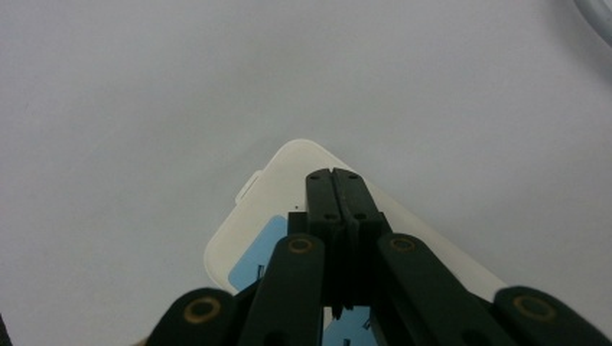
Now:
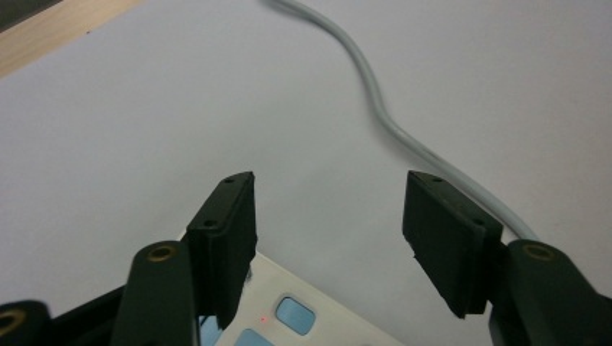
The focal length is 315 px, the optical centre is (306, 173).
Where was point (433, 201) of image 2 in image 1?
on the gripper
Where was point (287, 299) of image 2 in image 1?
hidden
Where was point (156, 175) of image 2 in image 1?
[232, 66]
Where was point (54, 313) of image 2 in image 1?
[130, 221]
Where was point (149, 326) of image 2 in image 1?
on the gripper
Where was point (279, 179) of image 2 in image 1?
[398, 86]
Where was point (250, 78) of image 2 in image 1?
out of view
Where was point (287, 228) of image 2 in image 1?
[406, 155]
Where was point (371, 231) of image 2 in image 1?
[523, 172]
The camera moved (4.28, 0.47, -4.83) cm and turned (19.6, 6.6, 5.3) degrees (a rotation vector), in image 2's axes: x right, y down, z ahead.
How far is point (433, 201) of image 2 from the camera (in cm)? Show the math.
In image 1: it moves with the camera, so can't triangulate
Depth ≈ 8.6 cm
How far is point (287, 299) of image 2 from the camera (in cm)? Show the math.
In image 1: hidden, so can't triangulate
Depth ≈ 15.1 cm
